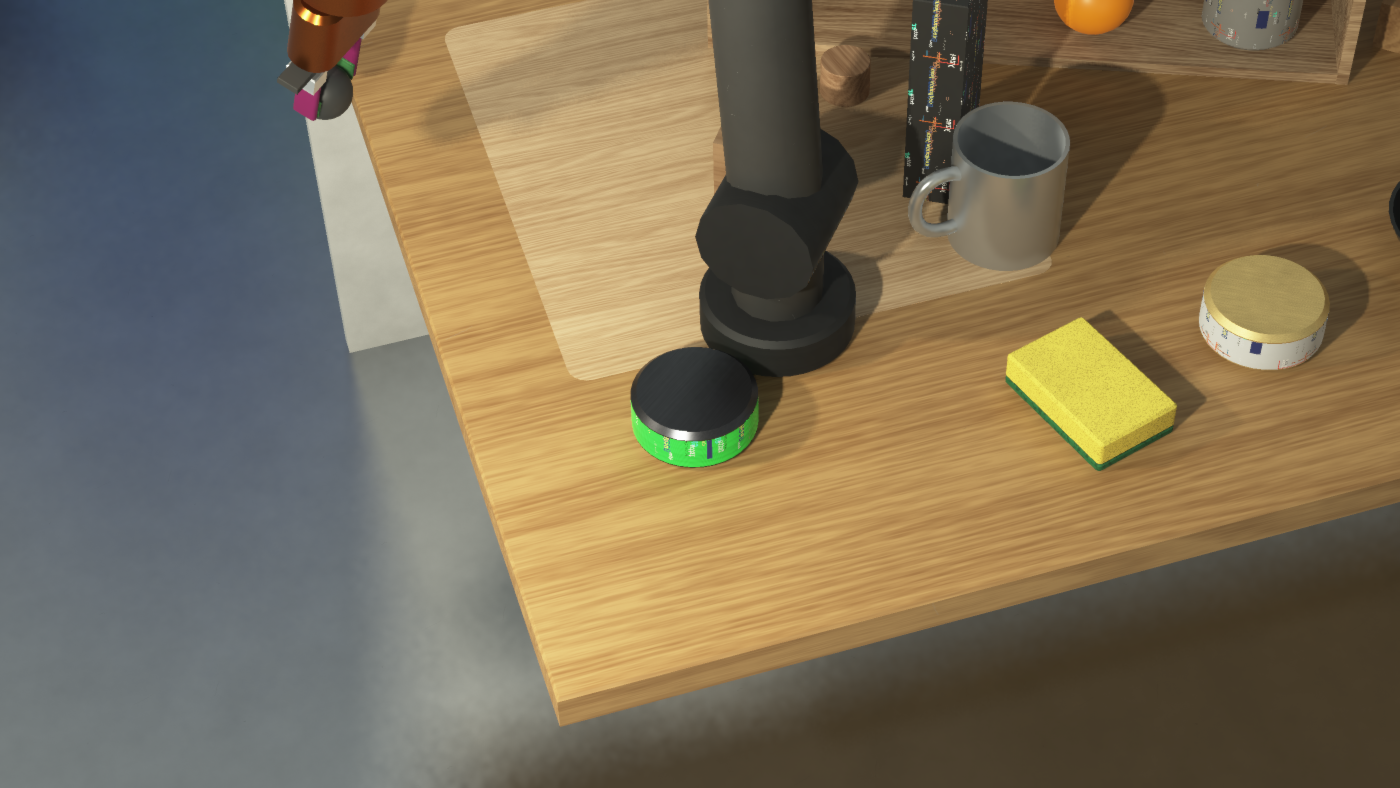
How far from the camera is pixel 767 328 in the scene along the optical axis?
1683 millimetres

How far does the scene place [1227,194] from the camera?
1815 mm

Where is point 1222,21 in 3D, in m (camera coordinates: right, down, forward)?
(0.400, -0.285, 1.900)

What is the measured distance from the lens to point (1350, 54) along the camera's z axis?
6.146 ft

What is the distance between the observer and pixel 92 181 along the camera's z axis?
9.159 ft

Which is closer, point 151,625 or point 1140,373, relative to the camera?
point 1140,373

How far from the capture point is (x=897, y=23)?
1.94 m

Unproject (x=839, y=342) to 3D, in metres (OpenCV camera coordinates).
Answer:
(0.095, -0.035, 1.699)

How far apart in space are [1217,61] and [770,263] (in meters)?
0.48

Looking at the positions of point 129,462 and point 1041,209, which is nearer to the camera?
point 1041,209

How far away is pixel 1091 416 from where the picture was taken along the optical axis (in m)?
1.63

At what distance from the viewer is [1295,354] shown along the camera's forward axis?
5.518ft

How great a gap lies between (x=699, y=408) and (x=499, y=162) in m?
0.32

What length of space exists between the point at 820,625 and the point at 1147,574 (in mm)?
896

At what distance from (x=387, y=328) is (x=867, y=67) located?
0.87 m

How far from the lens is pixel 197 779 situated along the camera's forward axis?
2242mm

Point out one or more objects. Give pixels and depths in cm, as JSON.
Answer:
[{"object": "can", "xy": [694, 407], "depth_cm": 163.6}, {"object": "cylinder", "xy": [845, 75], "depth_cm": 186.8}]

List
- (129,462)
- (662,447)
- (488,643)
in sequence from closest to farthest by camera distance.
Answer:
(662,447)
(488,643)
(129,462)
